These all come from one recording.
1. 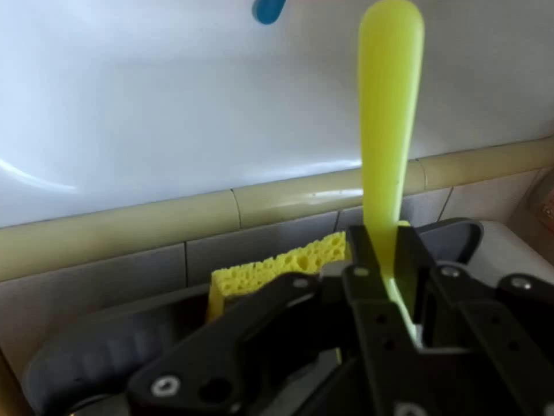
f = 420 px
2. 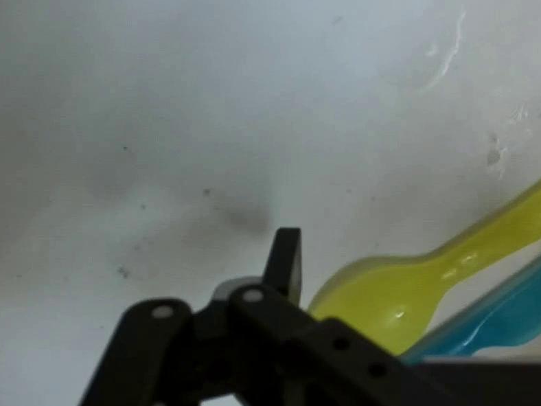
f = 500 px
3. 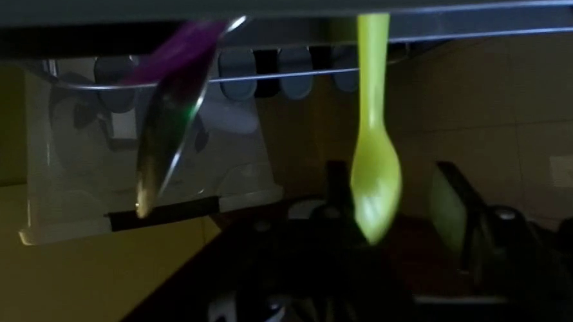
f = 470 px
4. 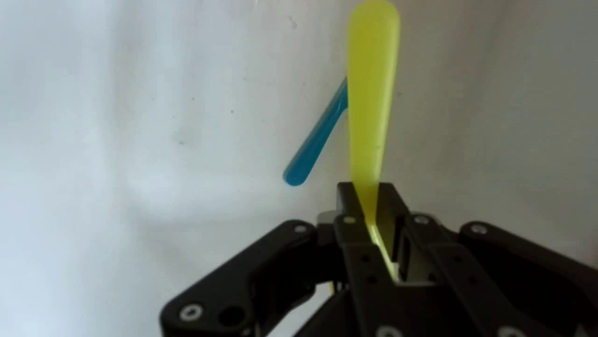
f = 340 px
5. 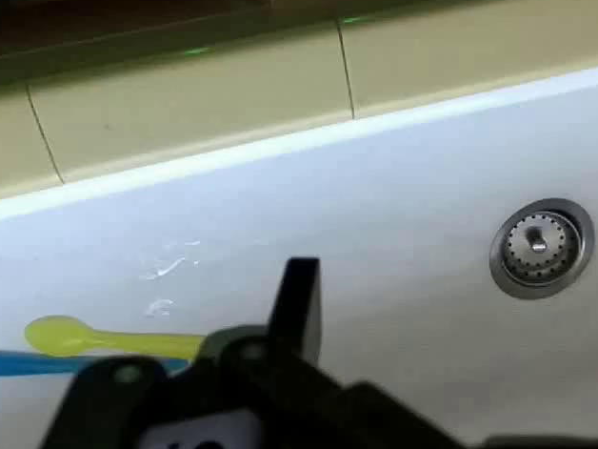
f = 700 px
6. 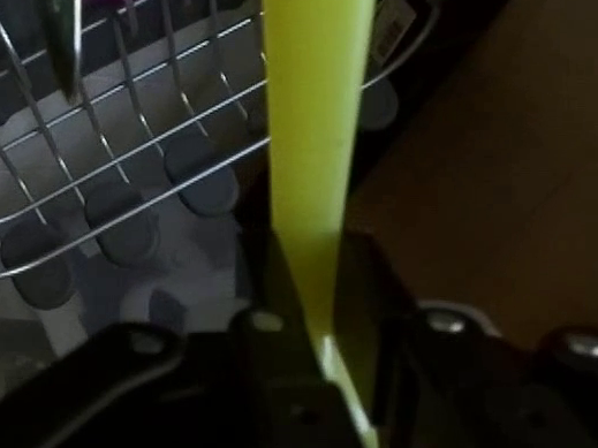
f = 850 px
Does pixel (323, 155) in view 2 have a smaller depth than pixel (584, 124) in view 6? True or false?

True

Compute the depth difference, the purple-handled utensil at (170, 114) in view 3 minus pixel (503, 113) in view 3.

-41.7 centimetres

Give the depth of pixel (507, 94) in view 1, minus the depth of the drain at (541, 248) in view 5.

-27.3 centimetres

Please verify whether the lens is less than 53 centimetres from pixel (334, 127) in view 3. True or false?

False

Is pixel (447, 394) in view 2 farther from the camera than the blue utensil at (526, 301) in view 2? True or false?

False

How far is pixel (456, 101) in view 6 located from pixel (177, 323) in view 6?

35.4 centimetres

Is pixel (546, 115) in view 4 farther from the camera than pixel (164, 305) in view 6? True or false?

False

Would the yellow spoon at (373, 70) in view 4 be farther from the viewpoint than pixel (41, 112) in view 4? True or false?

False

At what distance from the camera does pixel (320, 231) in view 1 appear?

29.6 centimetres

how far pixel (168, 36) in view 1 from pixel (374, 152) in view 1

25.0 centimetres

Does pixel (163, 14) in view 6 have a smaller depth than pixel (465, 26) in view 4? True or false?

False

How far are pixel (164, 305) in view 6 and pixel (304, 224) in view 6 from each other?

53.1 centimetres

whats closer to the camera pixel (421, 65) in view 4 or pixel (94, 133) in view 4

Pixel (94, 133) in view 4

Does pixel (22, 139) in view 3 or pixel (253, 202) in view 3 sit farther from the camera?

Pixel (22, 139) in view 3

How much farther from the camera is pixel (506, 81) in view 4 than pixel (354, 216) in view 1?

4.9 centimetres

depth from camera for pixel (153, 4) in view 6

48.4 centimetres

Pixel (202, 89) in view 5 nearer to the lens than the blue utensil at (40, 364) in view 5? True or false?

True

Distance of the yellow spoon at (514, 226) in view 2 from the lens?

17.5 centimetres

